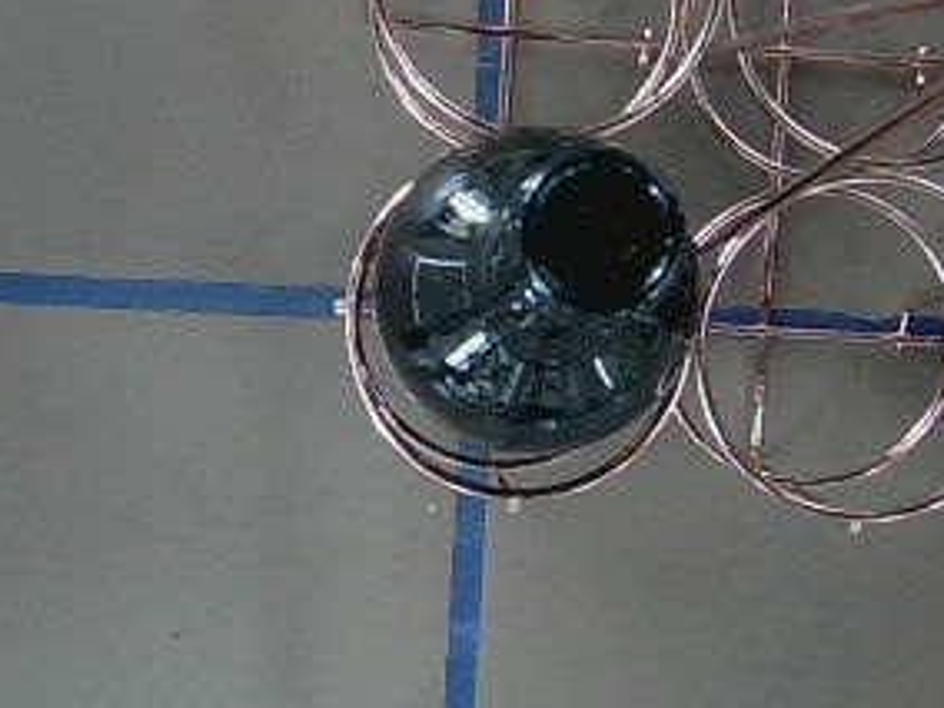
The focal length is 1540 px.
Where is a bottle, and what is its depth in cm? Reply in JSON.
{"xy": [536, 257], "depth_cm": 23.5}
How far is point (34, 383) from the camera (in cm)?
48.7
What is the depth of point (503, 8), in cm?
48.2
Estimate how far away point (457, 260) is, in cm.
31.6
